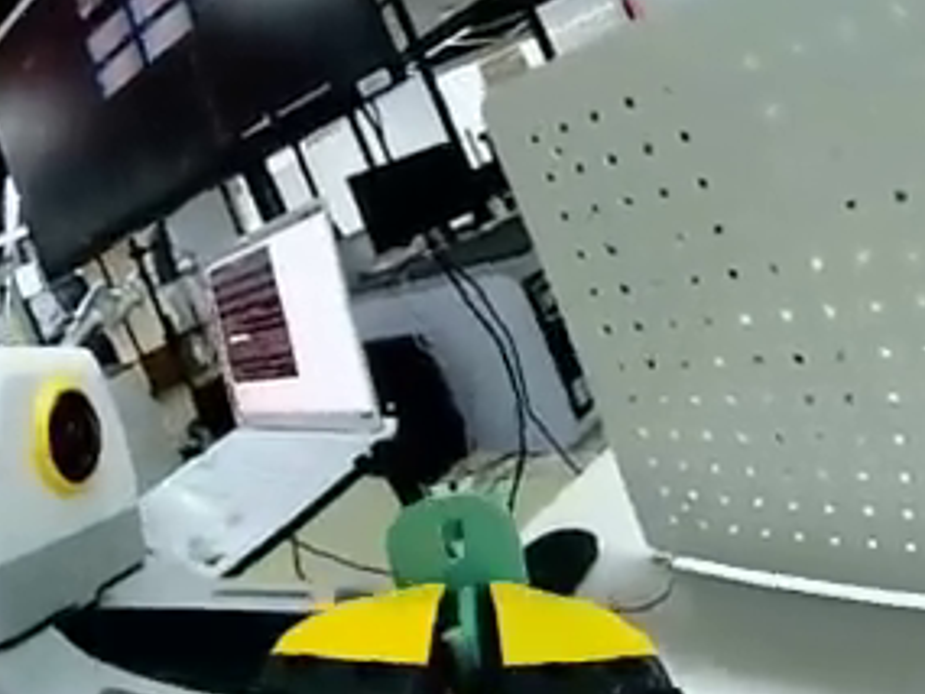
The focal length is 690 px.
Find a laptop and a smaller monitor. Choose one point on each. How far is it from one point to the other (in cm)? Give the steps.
Laptop: at (287, 335), depth ≈ 78.4 cm
Smaller monitor: at (423, 189), depth ≈ 287.6 cm
Offset across the image ≈ 40.7 cm
Depth offset = 287.6 − 78.4 = 209.2 cm
Total distance = √(offset across the image² + depth offset²) = √(40.7² + 209.2²) = 213.1 cm
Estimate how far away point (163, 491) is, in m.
0.799
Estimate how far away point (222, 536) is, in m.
0.599
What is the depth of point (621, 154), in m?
0.370
